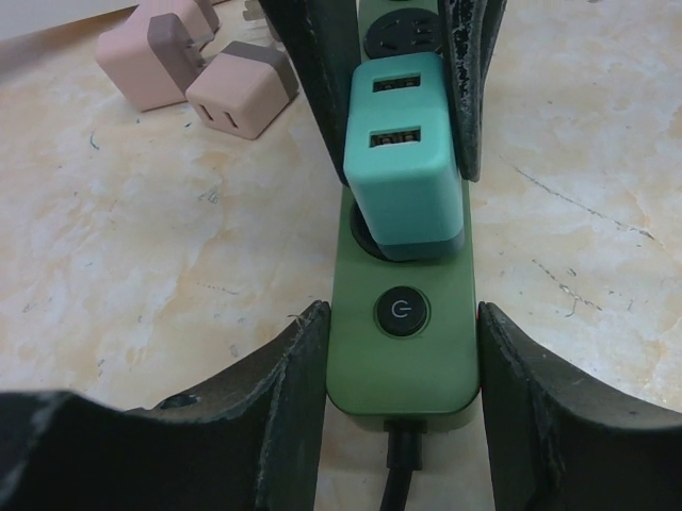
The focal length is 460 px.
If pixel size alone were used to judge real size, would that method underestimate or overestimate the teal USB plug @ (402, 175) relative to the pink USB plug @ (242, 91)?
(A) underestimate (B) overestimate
B
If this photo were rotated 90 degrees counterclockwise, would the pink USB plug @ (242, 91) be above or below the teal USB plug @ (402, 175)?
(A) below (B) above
A
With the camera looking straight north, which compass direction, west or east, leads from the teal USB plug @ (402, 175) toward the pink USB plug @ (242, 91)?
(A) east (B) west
B
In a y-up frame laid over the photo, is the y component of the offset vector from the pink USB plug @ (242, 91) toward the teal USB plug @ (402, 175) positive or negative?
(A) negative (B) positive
A
